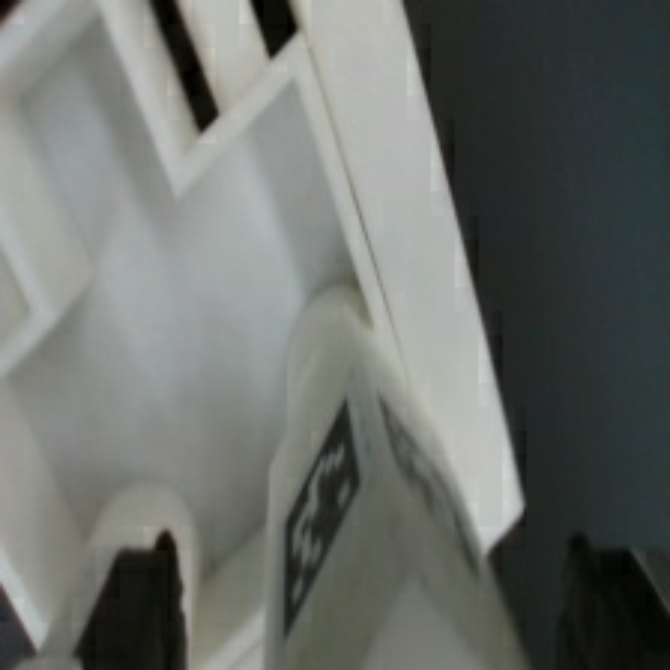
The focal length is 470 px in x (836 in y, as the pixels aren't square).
Find which of the spot at <456, 518> and the spot at <456, 441> lies farther from the camera. the spot at <456, 441>
Compare the spot at <231, 198> with the spot at <647, 327>: which one is closer to the camera? the spot at <231, 198>
how far away is the spot at <303, 557> from the camera in this shot 3.4 inches
What's the distance to the spot at <518, 121> from the camera position? 5.6 inches
Determine the distance from the spot at <456, 518> to the spot at <231, 198>. 3.1 inches
what depth is the spot at <61, 28> at 4.2 inches
For the log: distance between the spot at <61, 28> and the spot at <647, 327>? 7.1 inches
